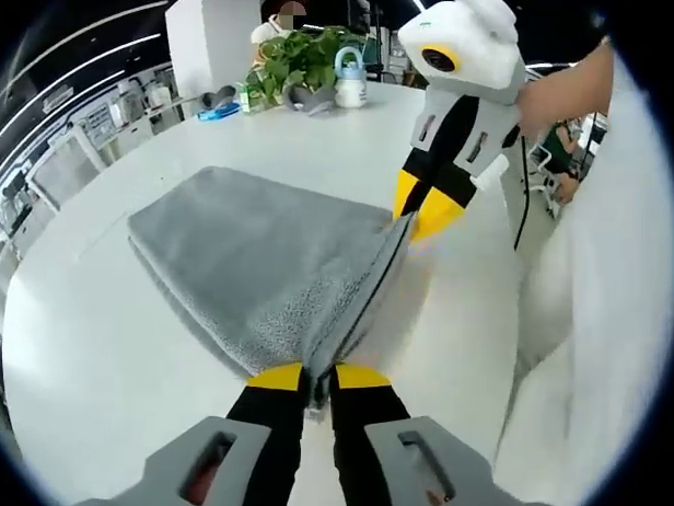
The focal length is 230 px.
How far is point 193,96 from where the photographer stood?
2.052 meters

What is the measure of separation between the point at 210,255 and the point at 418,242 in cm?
20.2

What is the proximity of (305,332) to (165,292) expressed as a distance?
0.511 ft

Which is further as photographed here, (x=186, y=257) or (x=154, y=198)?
(x=154, y=198)

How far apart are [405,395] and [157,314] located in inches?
8.67

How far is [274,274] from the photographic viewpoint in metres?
0.177

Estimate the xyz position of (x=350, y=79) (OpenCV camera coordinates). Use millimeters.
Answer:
(46, -516, 547)

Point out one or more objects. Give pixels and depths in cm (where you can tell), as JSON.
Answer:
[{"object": "potted plant", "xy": [303, 58]}, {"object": "light blue bottle", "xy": [350, 78], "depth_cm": 54.5}, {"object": "grey towel", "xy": [259, 266], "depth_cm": 18.4}, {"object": "white table", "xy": [117, 354]}]

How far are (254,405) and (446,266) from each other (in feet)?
0.649

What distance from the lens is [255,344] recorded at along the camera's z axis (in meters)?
0.137

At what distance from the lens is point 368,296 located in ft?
0.462

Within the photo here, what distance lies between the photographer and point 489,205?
0.922 ft

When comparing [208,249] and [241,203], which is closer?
[208,249]

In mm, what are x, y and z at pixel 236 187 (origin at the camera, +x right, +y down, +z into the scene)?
(-128, -85, 271)

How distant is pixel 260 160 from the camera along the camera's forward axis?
1.172 feet

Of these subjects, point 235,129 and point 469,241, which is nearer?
point 469,241

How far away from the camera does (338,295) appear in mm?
145

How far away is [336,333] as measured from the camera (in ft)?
0.397
